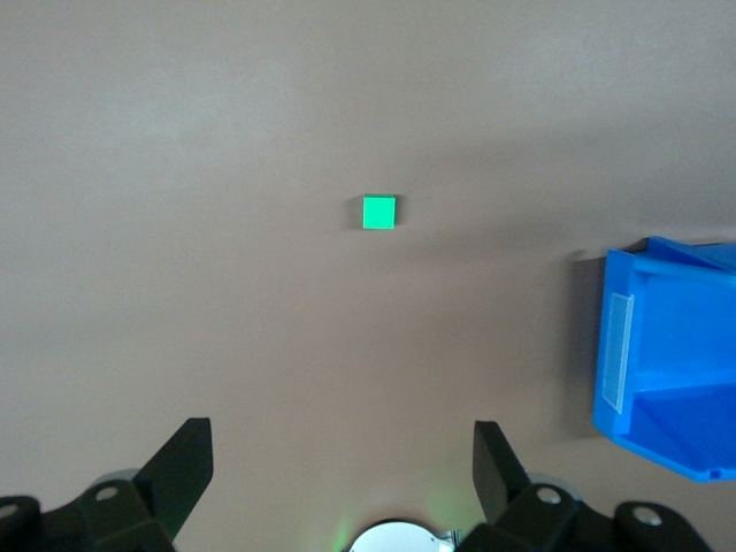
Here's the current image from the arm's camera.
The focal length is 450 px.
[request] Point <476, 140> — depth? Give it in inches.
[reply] 20.8 in.
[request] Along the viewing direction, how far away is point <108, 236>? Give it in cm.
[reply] 54.5 cm.
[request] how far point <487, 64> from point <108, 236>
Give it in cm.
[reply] 49.6 cm.
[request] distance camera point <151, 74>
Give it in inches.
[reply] 19.6 in.
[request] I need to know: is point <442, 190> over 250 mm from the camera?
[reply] Yep.
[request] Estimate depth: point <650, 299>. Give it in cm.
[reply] 59.8 cm.
